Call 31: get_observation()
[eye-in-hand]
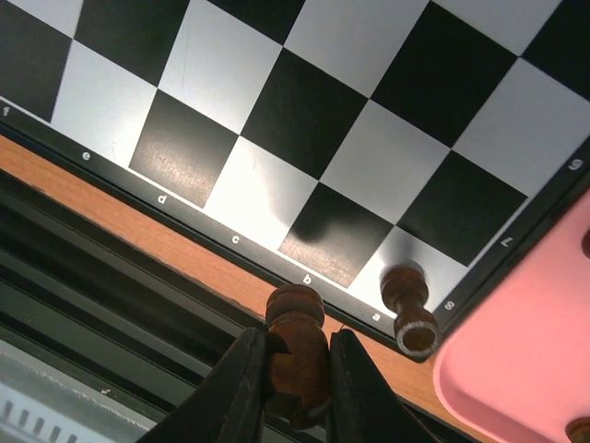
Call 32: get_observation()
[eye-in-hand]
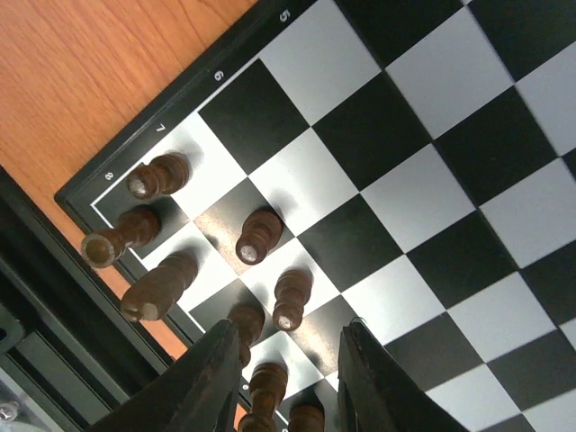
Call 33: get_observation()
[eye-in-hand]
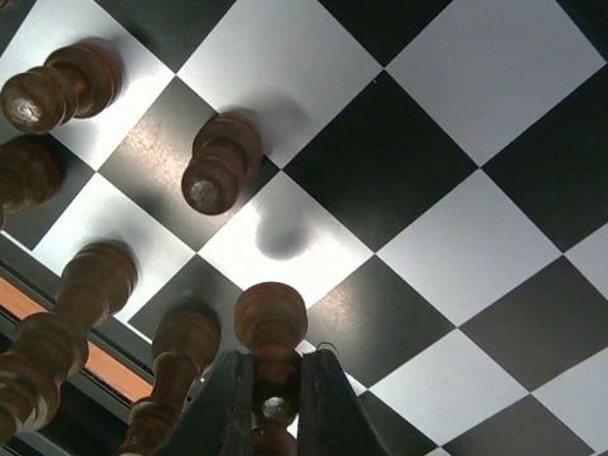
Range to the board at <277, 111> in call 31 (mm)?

119 millimetres

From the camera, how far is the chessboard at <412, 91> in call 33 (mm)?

105 millimetres

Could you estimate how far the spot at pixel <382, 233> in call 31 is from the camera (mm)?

131 millimetres

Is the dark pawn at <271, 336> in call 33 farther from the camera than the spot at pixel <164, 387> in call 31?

no

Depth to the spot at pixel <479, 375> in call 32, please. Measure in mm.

155 millimetres

